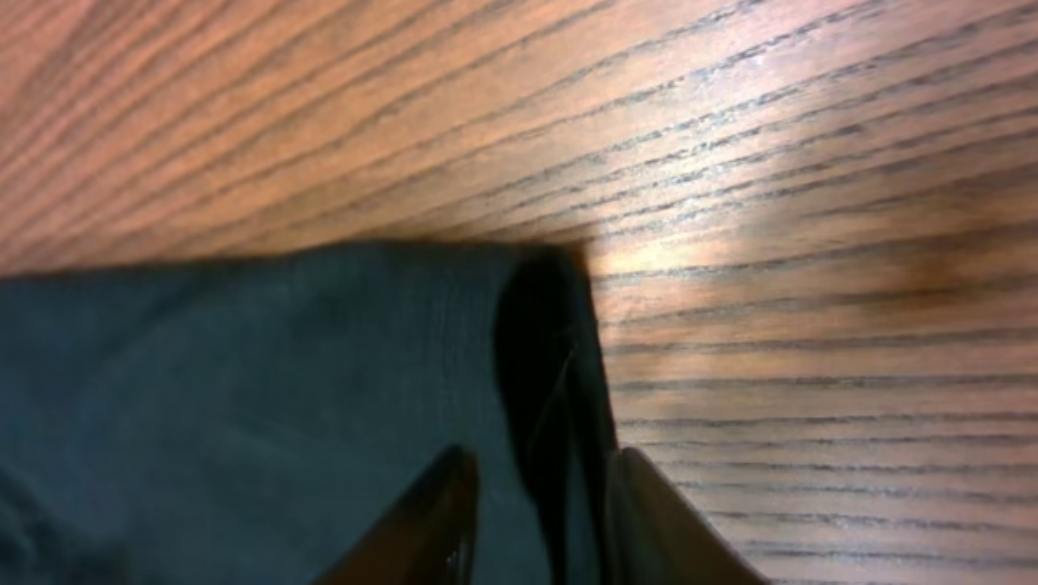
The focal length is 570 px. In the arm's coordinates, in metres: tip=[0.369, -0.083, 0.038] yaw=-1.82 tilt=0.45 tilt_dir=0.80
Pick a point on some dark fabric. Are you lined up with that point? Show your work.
Dark fabric: at (227, 399)
Where the gripper would land: (613, 376)
Error right in the image ~ -0.138 m
Error up in the image ~ -0.033 m
Image right, in the arm's axes = (cos(yaw), sin(yaw)) = (cos(-1.82), sin(-1.82)) = (-0.247, -0.969)
Image up, in the arm's axes = (-sin(yaw), cos(yaw)) = (0.969, -0.247)
Move = error right * image right + error up * image up = -0.138 * (-0.247, -0.969) + (-0.033) * (0.969, -0.247) = (0.002, 0.142) m
Goal = tip + move = (0.369, -0.083) + (0.002, 0.142) = (0.371, 0.059) m
Distance to move = sqrt(0.002**2 + 0.142**2) = 0.142 m
Lined up (within 0.02 m)? 0.142 >= 0.02, so no
